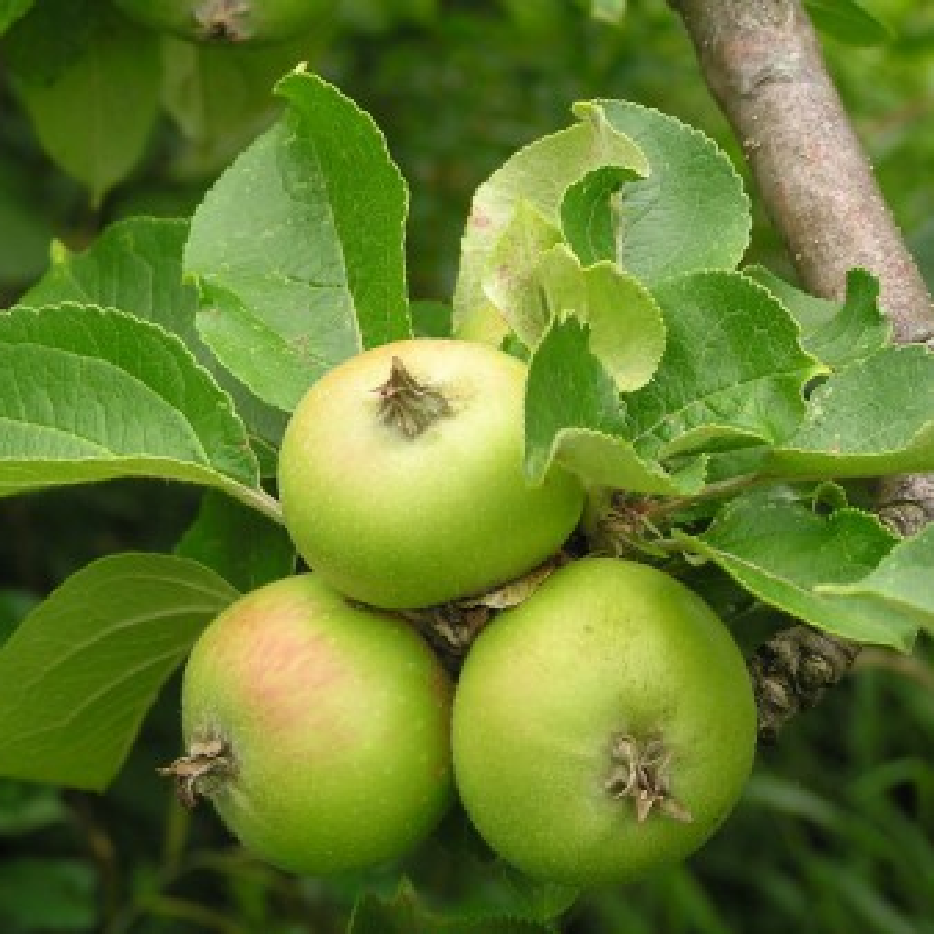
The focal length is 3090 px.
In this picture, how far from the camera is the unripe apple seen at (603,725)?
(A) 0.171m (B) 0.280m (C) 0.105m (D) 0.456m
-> D
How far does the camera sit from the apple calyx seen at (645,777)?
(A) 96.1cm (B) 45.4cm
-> B
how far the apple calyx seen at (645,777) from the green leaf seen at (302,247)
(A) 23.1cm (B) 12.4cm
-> B
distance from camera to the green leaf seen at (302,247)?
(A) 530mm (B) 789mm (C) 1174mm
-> A
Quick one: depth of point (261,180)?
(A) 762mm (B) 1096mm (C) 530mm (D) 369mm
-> C
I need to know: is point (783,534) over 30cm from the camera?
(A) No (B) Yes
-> B
